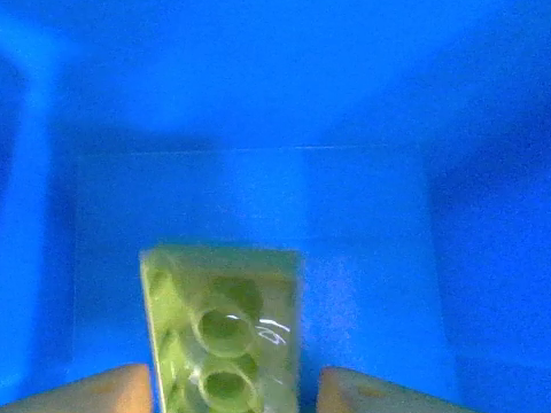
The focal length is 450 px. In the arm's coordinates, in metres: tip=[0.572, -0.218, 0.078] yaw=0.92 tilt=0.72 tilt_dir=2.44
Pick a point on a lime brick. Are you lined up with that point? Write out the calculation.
Lime brick: at (222, 320)
Going straight down, the gripper lands at: (232, 389)
Offset right in the picture: about -0.002 m
Offset up in the picture: about 0.015 m
Picture right, in the arm's axes = (cos(yaw), sin(yaw)) = (cos(0.92), sin(0.92)) = (0.606, 0.796)
Picture up, in the arm's axes = (-sin(yaw), cos(yaw)) = (-0.796, 0.606)
Move = offset right * picture right + offset up * picture up = -0.002 * (0.606, 0.796) + 0.015 * (-0.796, 0.606) = (-0.013, 0.007) m
New position = tip + move = (0.572, -0.218) + (-0.013, 0.007) = (0.559, -0.211) m
Distance to move = sqrt((-0.013)^2 + 0.007^2) = 0.015 m
Lined up (within 0.02 m)? 0.015 < 0.02, so yes
